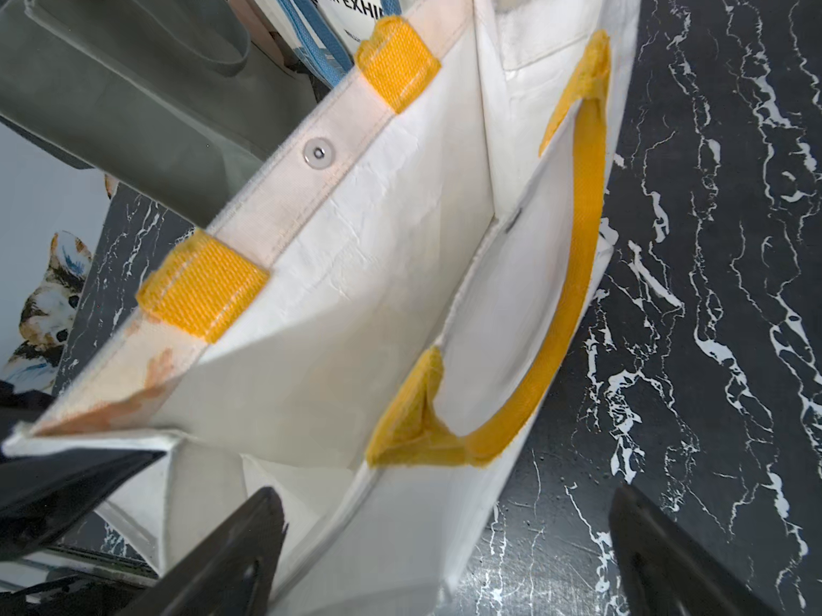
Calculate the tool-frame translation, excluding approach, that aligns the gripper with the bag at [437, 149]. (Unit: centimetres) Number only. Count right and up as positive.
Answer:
(-0.9, 6.6)
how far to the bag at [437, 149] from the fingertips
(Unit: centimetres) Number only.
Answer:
17.9
